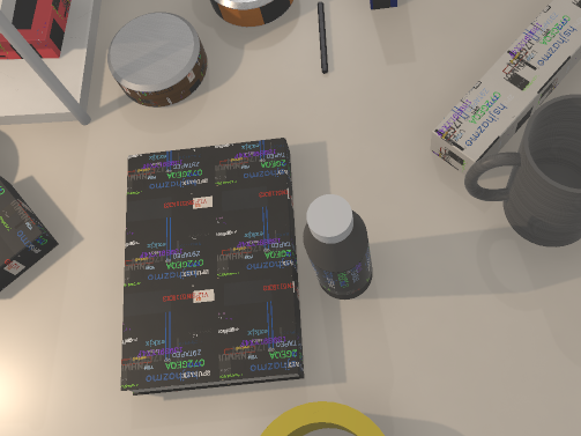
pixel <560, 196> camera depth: 18 inches
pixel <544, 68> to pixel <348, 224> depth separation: 5 inches
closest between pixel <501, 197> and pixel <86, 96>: pixel <501, 197>
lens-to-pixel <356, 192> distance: 23 inches
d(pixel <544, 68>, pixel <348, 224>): 10 inches
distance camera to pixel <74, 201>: 25 inches
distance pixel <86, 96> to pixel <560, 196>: 17 inches
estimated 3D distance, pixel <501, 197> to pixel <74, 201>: 15 inches
